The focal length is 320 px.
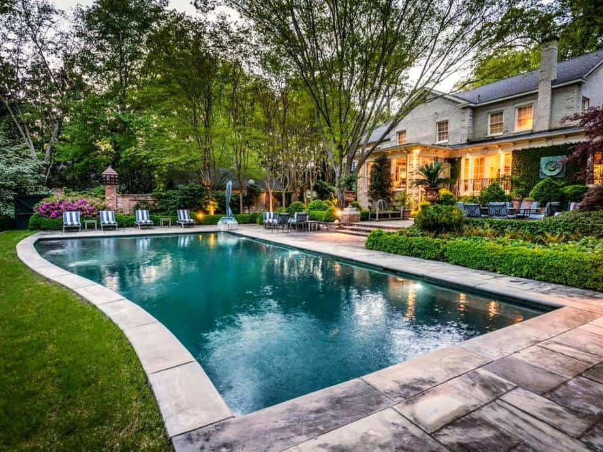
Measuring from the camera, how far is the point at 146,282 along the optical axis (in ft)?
21.1

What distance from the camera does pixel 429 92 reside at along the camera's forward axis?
44.0 ft

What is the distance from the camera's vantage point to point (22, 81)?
19.4 m

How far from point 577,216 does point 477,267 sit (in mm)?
2914

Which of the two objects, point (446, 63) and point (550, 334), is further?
point (446, 63)

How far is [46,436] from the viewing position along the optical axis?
192 centimetres

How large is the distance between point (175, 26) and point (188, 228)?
32.7ft

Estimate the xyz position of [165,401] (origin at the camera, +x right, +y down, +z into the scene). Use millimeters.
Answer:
(-983, 1264, 2263)

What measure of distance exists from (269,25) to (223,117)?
8.31 m

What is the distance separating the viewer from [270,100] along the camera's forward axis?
18.8 m

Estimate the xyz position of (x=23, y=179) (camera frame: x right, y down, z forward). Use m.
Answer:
(-14.09, -2.35, 15.71)

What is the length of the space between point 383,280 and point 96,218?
15.4 m

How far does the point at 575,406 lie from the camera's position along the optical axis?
233 cm

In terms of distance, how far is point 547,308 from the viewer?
478 centimetres

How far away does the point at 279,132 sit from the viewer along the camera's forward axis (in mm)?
19934

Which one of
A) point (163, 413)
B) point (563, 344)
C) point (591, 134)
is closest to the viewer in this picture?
point (163, 413)

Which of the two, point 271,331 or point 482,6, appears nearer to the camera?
point 271,331

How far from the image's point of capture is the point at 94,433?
195 cm

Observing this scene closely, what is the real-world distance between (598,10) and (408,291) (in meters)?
5.50

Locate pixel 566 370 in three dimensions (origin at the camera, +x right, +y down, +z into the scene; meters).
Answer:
(2.29, 1.26, 2.83)

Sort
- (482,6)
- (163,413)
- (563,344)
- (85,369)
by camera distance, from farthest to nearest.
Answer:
(482,6) > (563,344) > (85,369) > (163,413)

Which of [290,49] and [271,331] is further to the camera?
[290,49]

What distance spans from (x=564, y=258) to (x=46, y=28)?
88.4 ft
